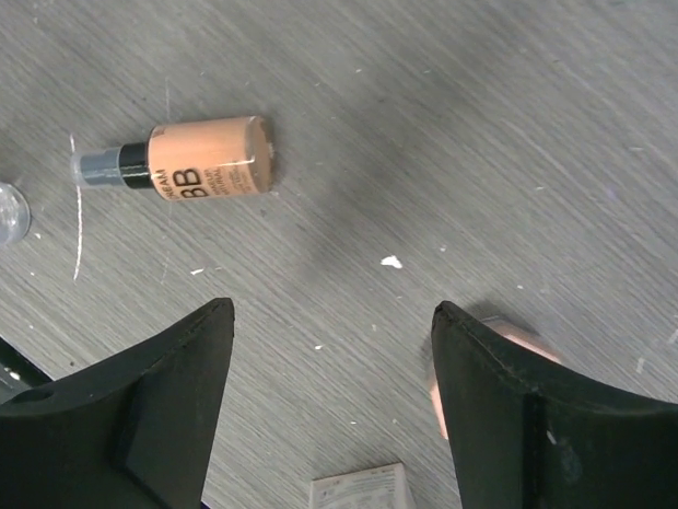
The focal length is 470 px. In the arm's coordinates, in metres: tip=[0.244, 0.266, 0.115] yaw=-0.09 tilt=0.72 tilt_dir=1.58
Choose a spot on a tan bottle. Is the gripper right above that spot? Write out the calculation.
Tan bottle: at (200, 159)
Going straight down, the gripper lands at: (349, 255)
Offset right in the picture ≈ -0.065 m
Offset up in the picture ≈ 0.048 m
Picture right, in the arm's axes = (cos(yaw), sin(yaw)) = (cos(-0.09), sin(-0.09)) = (0.996, -0.090)
Picture up, in the arm's axes = (-sin(yaw), cos(yaw)) = (0.090, 0.996)
Move = offset right × picture right + offset up × picture up = -0.065 × (0.996, -0.090) + 0.048 × (0.090, 0.996) = (-0.060, 0.054) m
New position = tip + move = (0.244, 0.266) + (-0.060, 0.054) = (0.184, 0.320) m
Length of the move = √((-0.060)² + 0.054²) = 0.081 m
Lined up (within 0.02 m)? 0.081 ≥ 0.02, so no
